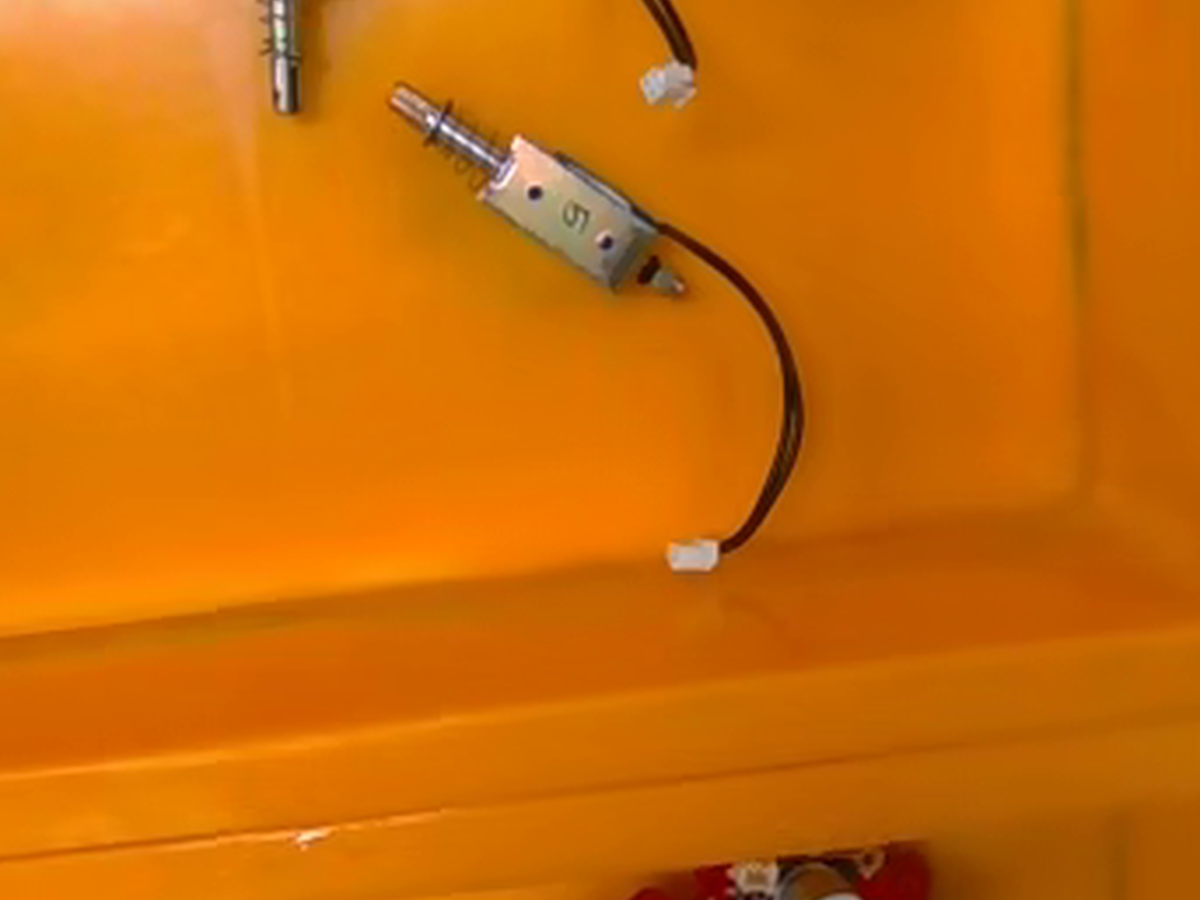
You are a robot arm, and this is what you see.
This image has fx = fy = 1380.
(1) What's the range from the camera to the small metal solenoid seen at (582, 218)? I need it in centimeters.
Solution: 24.2
